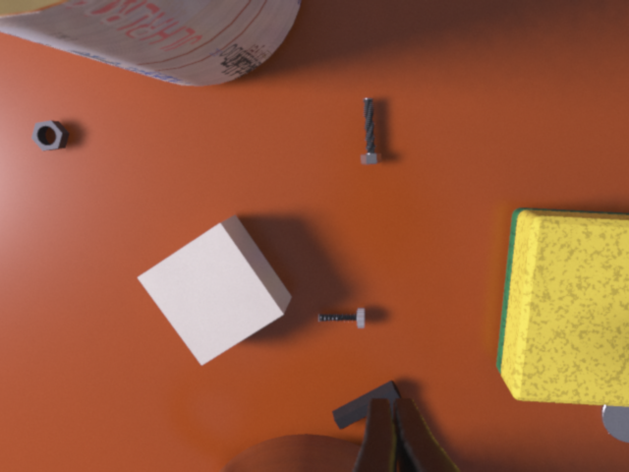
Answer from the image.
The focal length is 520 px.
[request] quick q: the nut located at column 41, row 135 under 20 inches from the cam?
[reply] Yes
[request] Distance of the bolt located at column 344, row 318 from the lens?
[reply] Around 7.5 inches.
[request] Estimate the camera's range to the block located at column 217, row 290.
[reply] I'd say 7.0 inches.
[request] Where along the depth axis is the surface at column 236, row 380, counting from the camera?
[reply] I'd estimate 8.1 inches.
[request] What's the camera's distance to the surface at column 194, row 107?
[reply] 7.4 inches or so.
[request] The block located at column 217, row 290 from the surface at column 587, row 159, distance?
[reply] The distance is about 5.3 inches.
